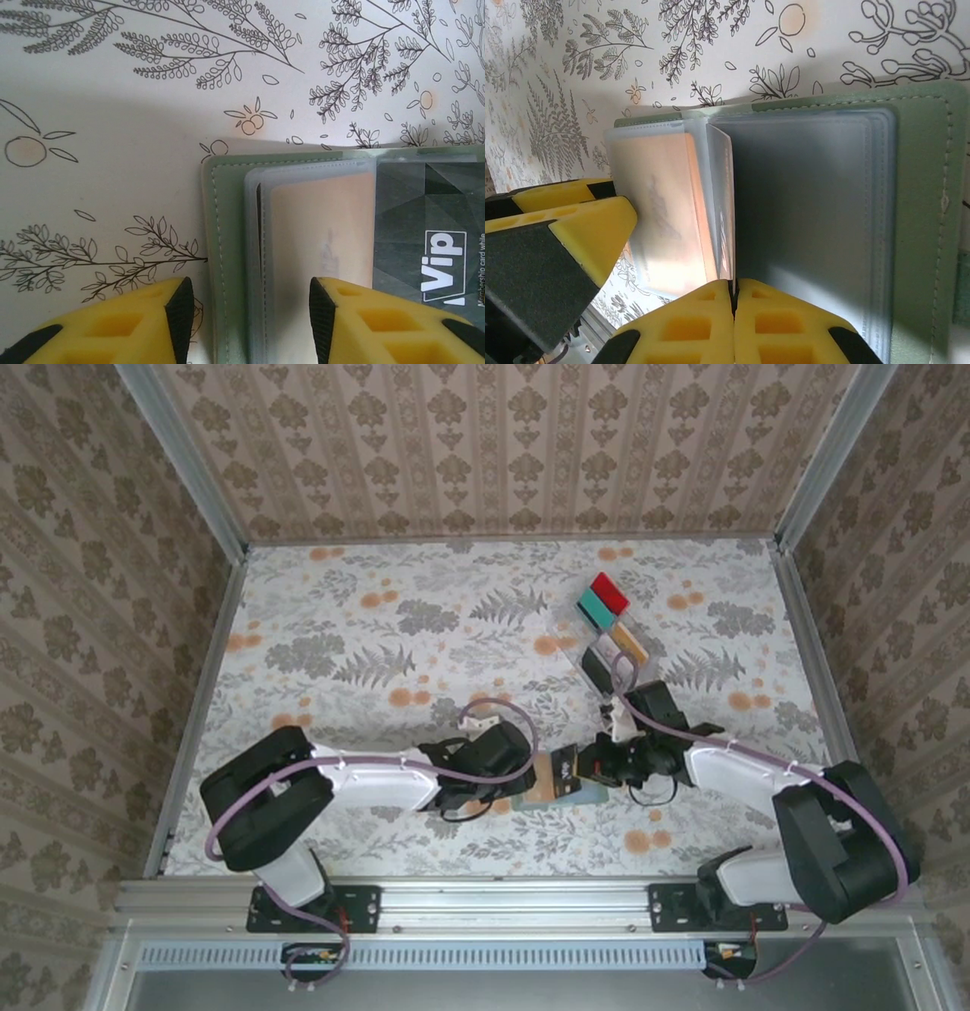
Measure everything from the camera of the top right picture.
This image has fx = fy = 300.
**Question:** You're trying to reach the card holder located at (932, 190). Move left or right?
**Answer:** Right.

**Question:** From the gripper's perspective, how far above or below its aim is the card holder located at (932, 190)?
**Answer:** Up 0.042 metres.

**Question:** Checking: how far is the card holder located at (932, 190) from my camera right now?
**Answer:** About 0.067 metres.

